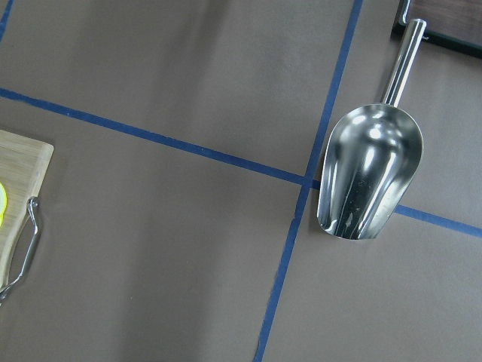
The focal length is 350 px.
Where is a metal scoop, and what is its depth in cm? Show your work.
Location: (375, 143)
Endpoints: (347, 114), (423, 147)
Size in the image = √((423 - 347)² + (147 - 114)²) = 83 px
Actual size ≈ 8.5 cm
Depth = focal length × actual size / size in the image = 350 × 8.5 / 83 = 35.8 cm
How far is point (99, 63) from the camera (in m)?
0.411
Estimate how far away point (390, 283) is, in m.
0.387
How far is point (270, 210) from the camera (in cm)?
39.5
